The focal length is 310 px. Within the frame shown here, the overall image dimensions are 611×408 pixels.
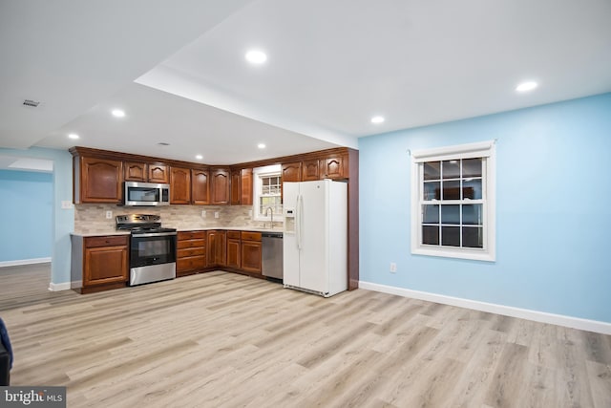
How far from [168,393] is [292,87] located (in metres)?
2.58

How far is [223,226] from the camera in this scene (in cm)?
708

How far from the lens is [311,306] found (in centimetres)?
396

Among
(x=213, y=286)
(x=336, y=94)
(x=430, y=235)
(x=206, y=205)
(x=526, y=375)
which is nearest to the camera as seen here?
(x=526, y=375)

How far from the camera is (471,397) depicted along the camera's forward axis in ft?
6.81

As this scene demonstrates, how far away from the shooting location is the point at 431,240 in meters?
4.26

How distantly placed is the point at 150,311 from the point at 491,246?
4111 millimetres

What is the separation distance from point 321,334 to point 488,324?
1806 millimetres

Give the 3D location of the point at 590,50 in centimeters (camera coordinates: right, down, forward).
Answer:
(204, -110, 224)

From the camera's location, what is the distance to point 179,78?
2602 mm

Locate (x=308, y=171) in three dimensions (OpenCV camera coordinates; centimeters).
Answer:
(6, -54, 520)

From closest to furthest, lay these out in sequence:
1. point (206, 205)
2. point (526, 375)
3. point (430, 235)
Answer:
1. point (526, 375)
2. point (430, 235)
3. point (206, 205)

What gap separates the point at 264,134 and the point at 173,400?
2.88 meters

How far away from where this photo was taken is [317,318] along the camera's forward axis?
352 centimetres

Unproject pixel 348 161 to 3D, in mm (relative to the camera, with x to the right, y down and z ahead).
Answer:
(650, -628, 4691)

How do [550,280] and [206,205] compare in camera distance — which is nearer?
[550,280]

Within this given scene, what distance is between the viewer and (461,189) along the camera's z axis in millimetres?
3994

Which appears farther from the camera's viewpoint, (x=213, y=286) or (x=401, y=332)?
(x=213, y=286)

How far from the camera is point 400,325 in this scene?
330 cm

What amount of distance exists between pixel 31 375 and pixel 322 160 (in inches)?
159

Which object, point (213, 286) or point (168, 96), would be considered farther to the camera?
point (213, 286)

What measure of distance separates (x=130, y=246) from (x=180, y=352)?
292cm

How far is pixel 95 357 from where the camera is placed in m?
2.58
